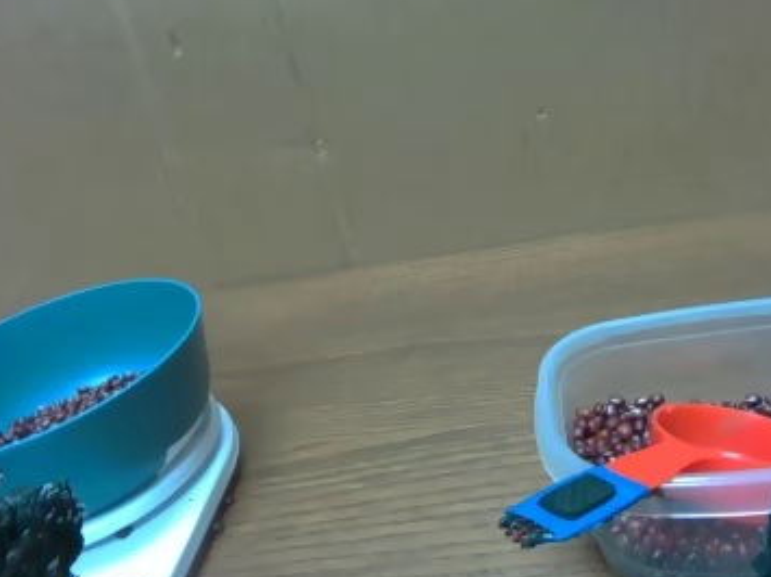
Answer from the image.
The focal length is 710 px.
the white scale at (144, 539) relative to the jaws, all three axes please
Report lengths in m. Round it. Answer in a sentence. My fingers reach the white scale once I move 0.14 metres to the left, 0.20 metres down and 0.19 metres forward.
In this image, how far are the gripper's fingertips from the scoop at (715, 439) (m)? Round it. Answer in a sentence. Right now, the scoop at (715, 439) is 0.22 metres from the gripper tips.
How far does the TCP still need to travel forward to reach the level of the bowl at (120, 326) (m)? Round it. Answer in a sentence. To be level with the bowl at (120, 326), the gripper must still advance 0.32 metres.
If I wanted my jaws lined up with the bowl at (120, 326), how far would I slide sideways (m)? Round it. Answer in a sentence. The lateral move that lines the hand up with the bowl at (120, 326) is 0.20 metres to the left.
